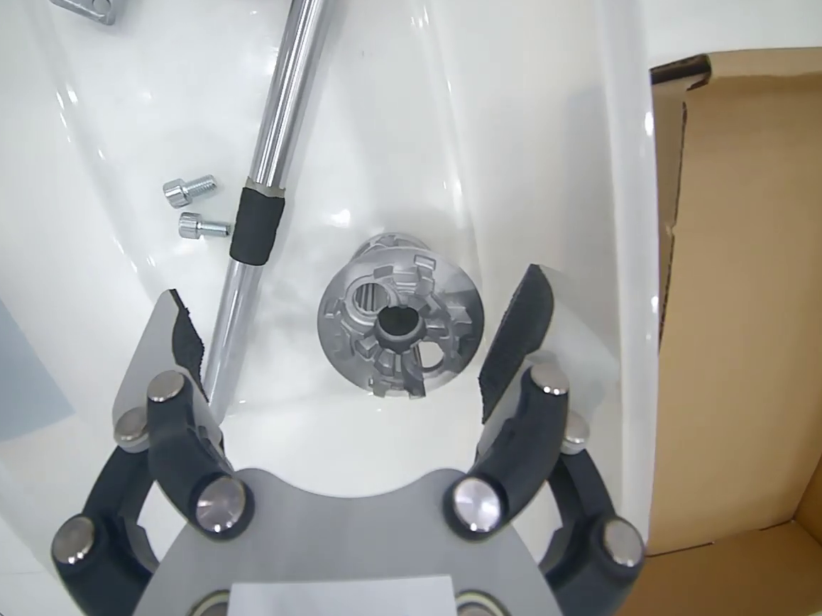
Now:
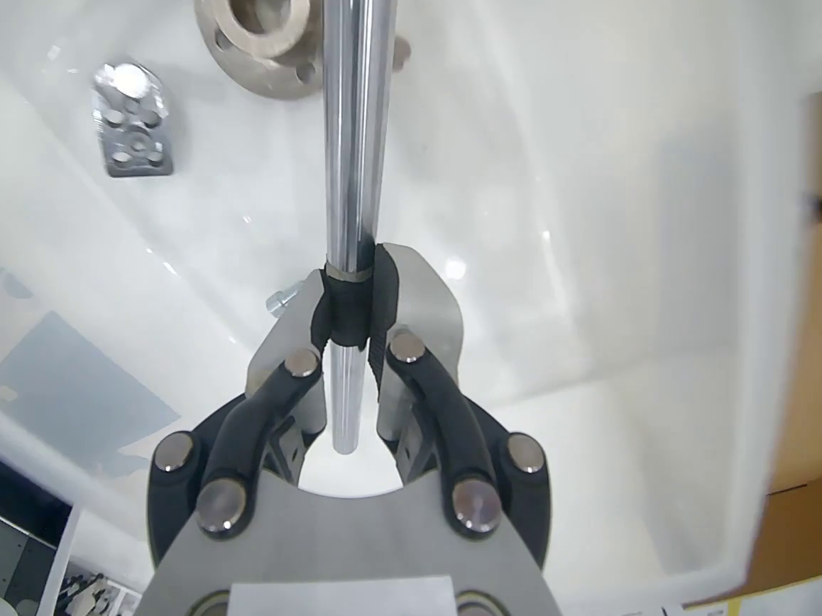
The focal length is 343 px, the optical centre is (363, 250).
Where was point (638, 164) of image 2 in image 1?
[549, 108]
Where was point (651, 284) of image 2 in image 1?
[559, 243]
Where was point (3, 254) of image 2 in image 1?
out of view
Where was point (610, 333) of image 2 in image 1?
hidden
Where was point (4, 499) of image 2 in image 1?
out of view
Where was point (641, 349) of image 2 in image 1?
hidden
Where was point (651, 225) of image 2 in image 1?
[560, 175]
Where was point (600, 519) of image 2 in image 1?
hidden
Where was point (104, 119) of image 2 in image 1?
out of view
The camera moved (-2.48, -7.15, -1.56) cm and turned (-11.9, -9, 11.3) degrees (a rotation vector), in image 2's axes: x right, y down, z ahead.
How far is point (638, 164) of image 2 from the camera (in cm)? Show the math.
Match in image 1: (549, 108)
Lens distortion: too large to triangulate
Estimated depth ≈ 12.9 cm
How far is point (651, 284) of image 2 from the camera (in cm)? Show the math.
Match in image 1: (559, 243)
Lens distortion: too large to triangulate
Estimated depth ≈ 15.5 cm
